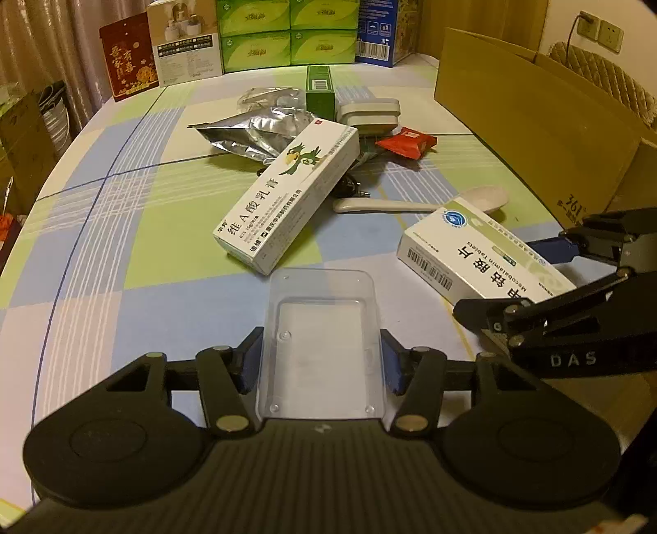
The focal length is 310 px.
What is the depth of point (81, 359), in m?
0.148
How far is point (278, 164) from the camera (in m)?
0.205
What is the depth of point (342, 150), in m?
0.208
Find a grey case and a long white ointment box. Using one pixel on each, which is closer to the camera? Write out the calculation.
Grey case: at (369, 115), depth ≈ 27.6 cm
Long white ointment box: at (287, 197), depth ≈ 19.0 cm
Compare the depths: 19.0 < 27.6
Closer: long white ointment box
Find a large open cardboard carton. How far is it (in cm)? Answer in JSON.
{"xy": [546, 123], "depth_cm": 22.0}
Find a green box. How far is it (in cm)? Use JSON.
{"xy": [320, 90], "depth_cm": 27.8}
